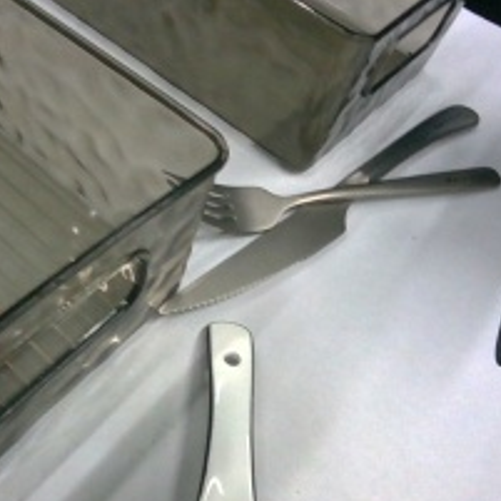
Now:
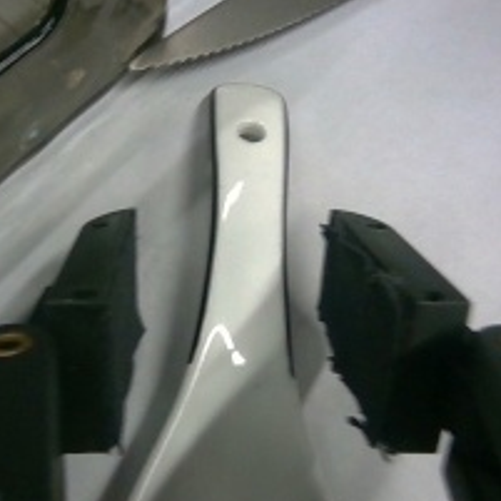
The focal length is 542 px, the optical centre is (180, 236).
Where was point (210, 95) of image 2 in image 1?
[207, 328]
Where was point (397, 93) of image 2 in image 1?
[321, 328]
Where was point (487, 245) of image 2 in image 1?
[376, 432]
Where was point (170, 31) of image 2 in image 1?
[182, 287]
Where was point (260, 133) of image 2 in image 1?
[237, 359]
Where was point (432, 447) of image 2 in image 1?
out of view
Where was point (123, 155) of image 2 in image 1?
[152, 366]
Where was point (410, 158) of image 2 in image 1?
[329, 372]
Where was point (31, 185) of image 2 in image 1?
[96, 385]
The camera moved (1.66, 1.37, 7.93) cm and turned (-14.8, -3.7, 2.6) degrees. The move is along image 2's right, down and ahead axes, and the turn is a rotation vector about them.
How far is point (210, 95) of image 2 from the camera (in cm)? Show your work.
Same point in image 1: (207, 328)
Lens distortion: small
With the camera's turn undone = (207, 328) rotated by (14.8, 3.7, -2.6) degrees = (243, 185)
Shift in y = 185 - 95 = 90 px
Pixels from centre = 185 - 236 = -51 px
Depth = (focal length * move down - pixels from centre * move ahead) / shift = (542 * 1.37 - (-51) * 7.93) / 90 = (742.54 - (-404.43)) / 90 = 1146.97 / 90 = 12.7 cm
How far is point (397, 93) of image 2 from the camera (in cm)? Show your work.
Same point in image 1: (321, 328)
Lens distortion: small
With the camera's turn undone = (321, 328) rotated by (14.8, 3.7, -2.6) degrees = (359, 180)
Shift in y = 180 - 93 = 87 px
Pixels from centre = 180 - 236 = -56 px
Depth = (focal length * move down - pixels from centre * move ahead) / shift = (542 * 1.37 - (-56) * 7.93) / 87 = (742.54 - (-444.08)) / 87 = 1186.62 / 87 = 13.6 cm
